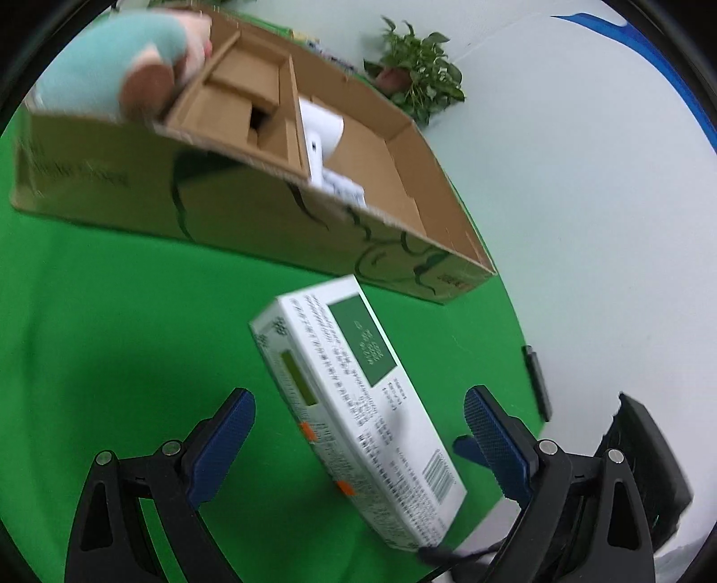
Point column 449, row 415 or point column 304, row 506, farther from camera?
[A] point column 304, row 506
[B] point column 449, row 415
[B] point column 449, row 415
Where along the depth axis is point column 434, row 137, counting from the camera?
[A] 0.556 m
[B] 0.880 m
[C] 0.351 m
[B] 0.880 m
Point column 183, row 427 vs point column 464, row 87: is the first one nearer the camera?
[A] No
[B] Yes
[B] Yes
What's the range from the camera to point column 548, row 259?
[A] 0.597 m
[B] 1.229 m
[A] 0.597 m
What's the z-distance of point column 591, row 297 from the camera?
[A] 0.313 m
[B] 0.194 m
[C] 0.504 m
[C] 0.504 m
If you stretched a string from point column 449, row 415 straight to point column 434, row 137, how long would it be?
[A] 0.614 m
[B] 1.016 m
[B] 1.016 m
